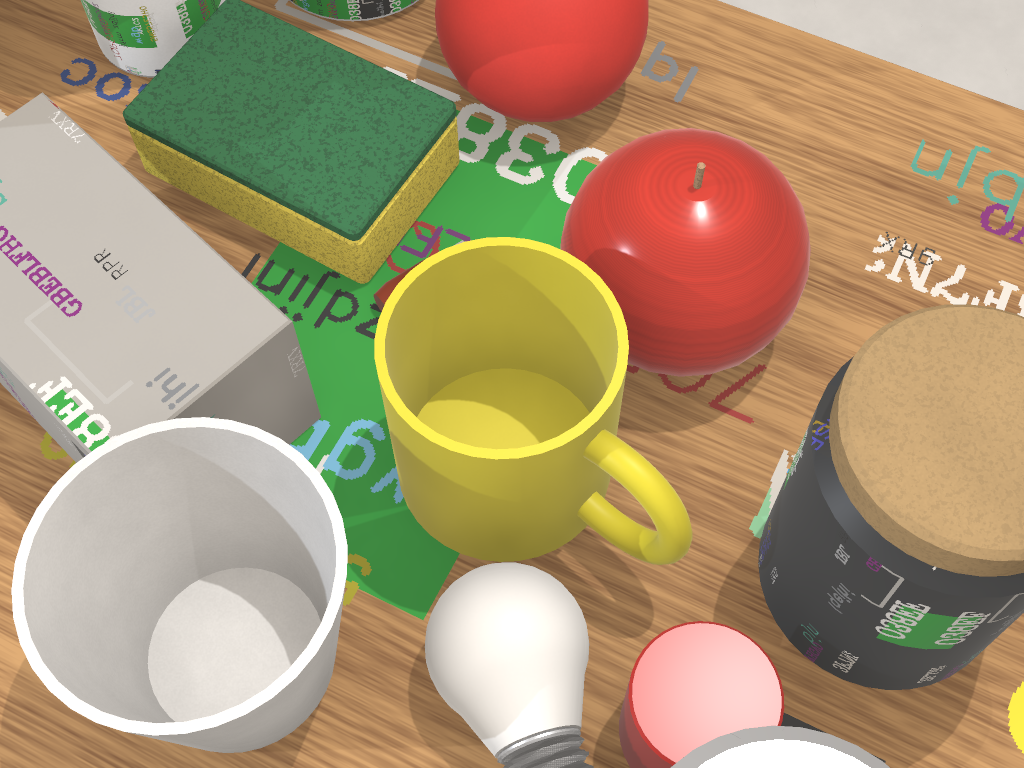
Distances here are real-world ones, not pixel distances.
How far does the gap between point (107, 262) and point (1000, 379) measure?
26.0 centimetres

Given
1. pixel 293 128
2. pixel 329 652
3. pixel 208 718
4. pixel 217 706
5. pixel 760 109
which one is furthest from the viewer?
pixel 760 109

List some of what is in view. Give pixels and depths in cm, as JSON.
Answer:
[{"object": "jar", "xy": [906, 503], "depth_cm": 31.9}, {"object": "box", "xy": [126, 302], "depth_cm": 40.1}]

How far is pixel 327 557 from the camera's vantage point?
1.230ft

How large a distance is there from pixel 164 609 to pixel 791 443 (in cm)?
21.3

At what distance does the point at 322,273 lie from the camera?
0.485 meters

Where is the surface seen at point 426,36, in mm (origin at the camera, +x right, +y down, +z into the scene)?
(-34, -140, 537)

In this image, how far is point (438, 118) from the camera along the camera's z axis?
474mm

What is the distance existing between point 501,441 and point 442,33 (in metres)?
0.151

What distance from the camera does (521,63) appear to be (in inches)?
18.29

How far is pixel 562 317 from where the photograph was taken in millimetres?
419

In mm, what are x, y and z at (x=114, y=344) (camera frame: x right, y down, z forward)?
(-118, -12, 395)

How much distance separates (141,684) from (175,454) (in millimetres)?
78

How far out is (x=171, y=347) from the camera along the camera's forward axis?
0.394 meters

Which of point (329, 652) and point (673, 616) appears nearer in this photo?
point (329, 652)

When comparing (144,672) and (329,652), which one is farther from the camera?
(144,672)

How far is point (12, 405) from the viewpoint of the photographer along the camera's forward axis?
18.13 inches

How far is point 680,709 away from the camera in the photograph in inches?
14.47
